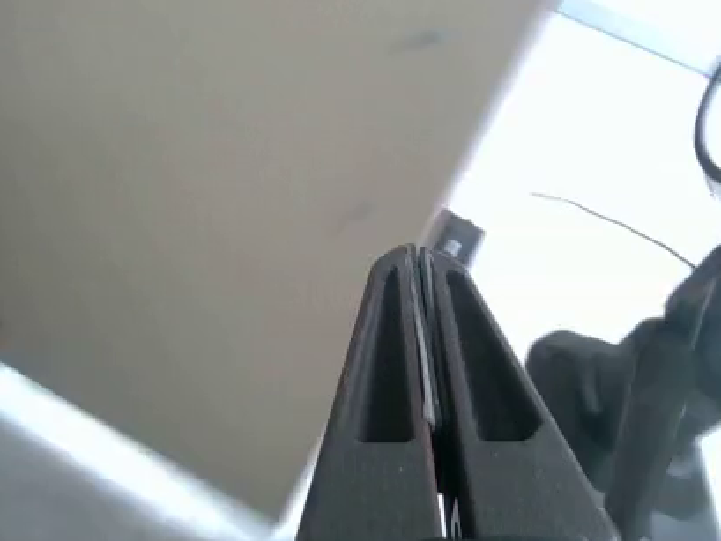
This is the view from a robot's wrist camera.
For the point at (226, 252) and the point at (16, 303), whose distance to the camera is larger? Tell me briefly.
Probably the point at (16, 303).

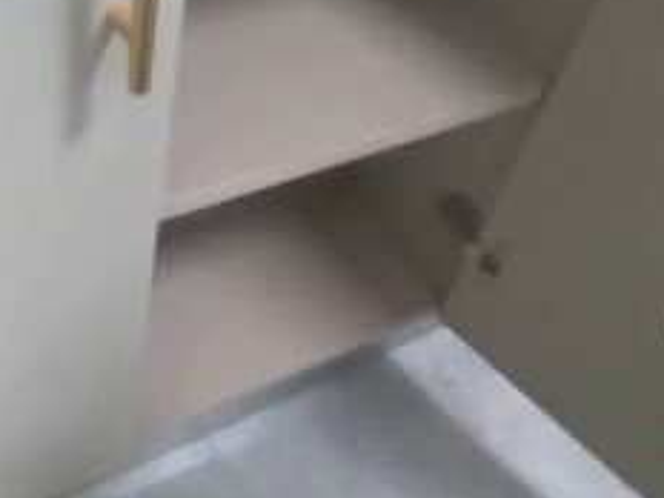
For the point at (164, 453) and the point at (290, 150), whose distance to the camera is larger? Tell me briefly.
Probably the point at (164, 453).

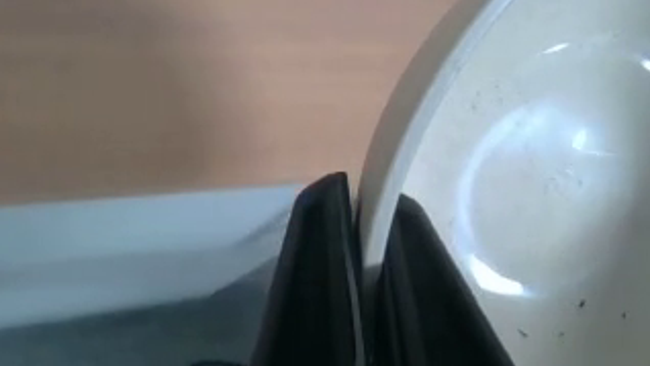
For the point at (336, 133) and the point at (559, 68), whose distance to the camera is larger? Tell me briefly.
Probably the point at (336, 133).

